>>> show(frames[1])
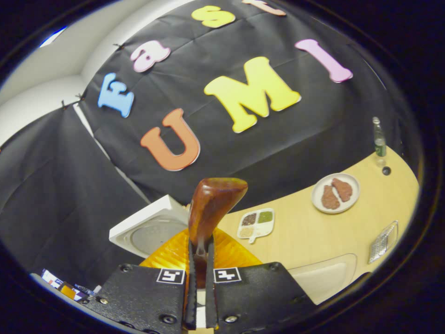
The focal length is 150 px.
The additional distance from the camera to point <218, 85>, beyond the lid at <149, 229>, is 326 millimetres.
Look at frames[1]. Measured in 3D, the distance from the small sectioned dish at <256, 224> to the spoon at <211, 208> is 569 millimetres.
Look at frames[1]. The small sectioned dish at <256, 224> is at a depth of 581 millimetres.
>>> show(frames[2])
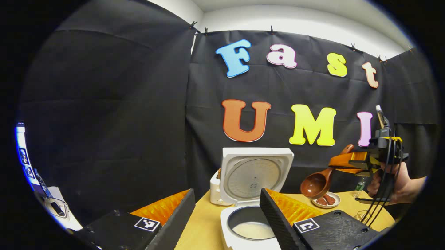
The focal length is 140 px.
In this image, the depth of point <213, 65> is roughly 909 millimetres.
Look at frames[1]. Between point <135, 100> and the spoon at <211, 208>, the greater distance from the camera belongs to point <135, 100>.
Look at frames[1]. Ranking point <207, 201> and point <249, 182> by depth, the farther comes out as point <249, 182>.
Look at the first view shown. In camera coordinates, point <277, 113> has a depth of 598 millimetres.
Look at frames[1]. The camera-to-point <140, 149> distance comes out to 745 millimetres.
